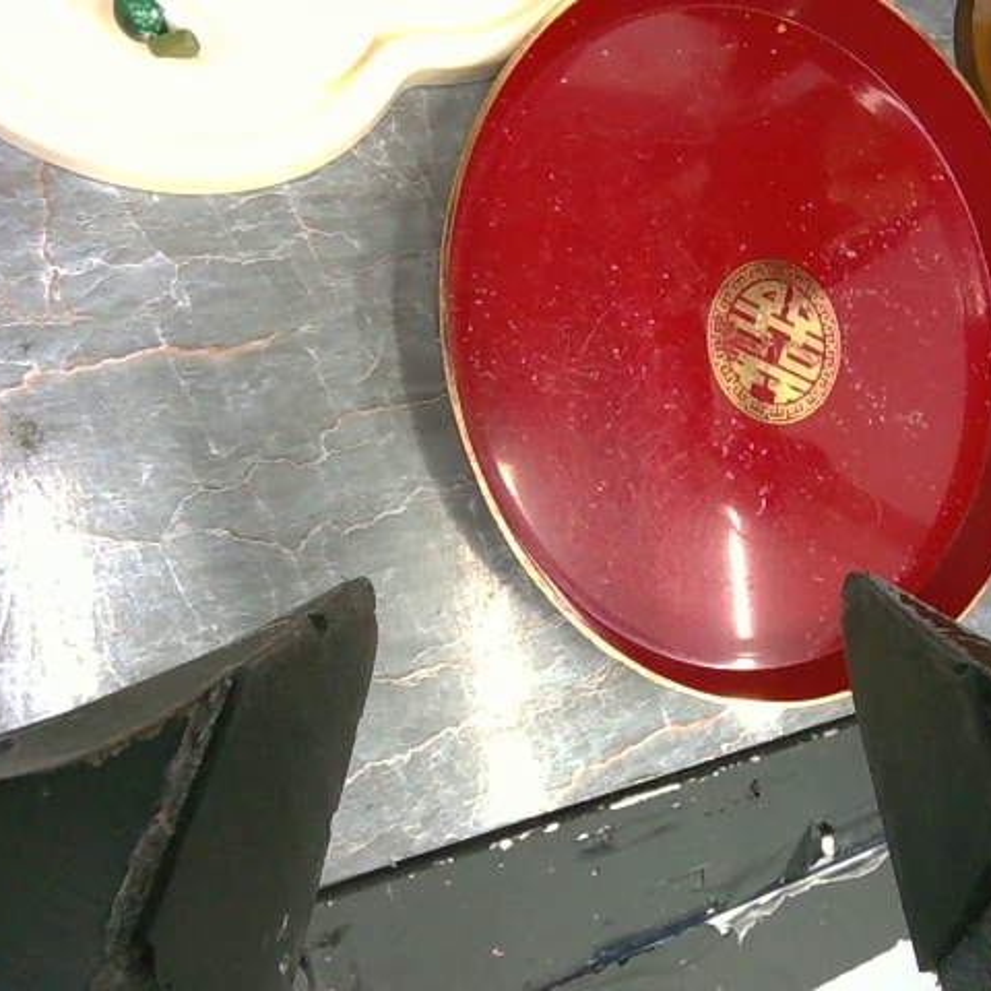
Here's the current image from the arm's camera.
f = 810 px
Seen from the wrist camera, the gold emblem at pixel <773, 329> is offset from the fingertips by 7.0 cm right.
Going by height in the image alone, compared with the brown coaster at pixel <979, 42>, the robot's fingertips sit lower.
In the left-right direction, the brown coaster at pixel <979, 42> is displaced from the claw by 18.0 cm right.
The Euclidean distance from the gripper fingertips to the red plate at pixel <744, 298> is 22.3 cm.
